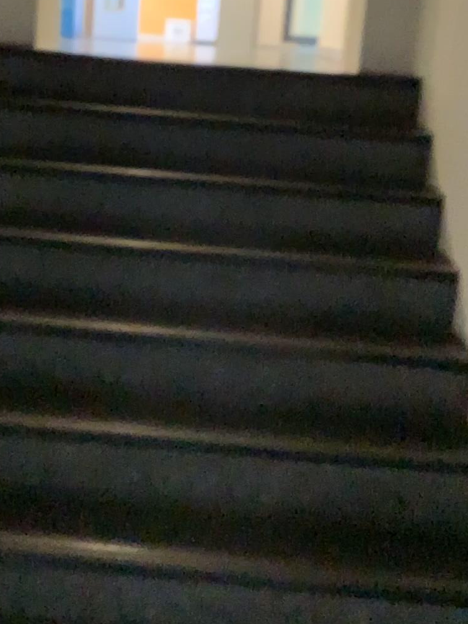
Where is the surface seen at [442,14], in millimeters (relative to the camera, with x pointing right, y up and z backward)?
(672, 955, -3173)

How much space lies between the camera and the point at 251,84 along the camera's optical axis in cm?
351

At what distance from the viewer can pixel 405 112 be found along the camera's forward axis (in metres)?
3.51

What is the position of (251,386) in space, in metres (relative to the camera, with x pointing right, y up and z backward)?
(0.04, -0.19, -2.60)

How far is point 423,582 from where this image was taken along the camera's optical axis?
2.23 metres

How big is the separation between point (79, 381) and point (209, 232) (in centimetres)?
70

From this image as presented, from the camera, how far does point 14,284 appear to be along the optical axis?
9.13 ft

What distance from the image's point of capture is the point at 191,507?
2.39 metres

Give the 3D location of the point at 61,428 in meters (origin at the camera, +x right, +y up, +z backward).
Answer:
(-0.42, -0.28, -2.45)

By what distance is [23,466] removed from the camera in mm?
2401

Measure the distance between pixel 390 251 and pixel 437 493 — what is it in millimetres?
851

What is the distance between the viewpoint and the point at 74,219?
3002 millimetres

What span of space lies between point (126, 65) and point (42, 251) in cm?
96

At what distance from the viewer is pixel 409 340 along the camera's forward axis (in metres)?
2.77

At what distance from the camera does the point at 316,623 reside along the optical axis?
7.24 feet
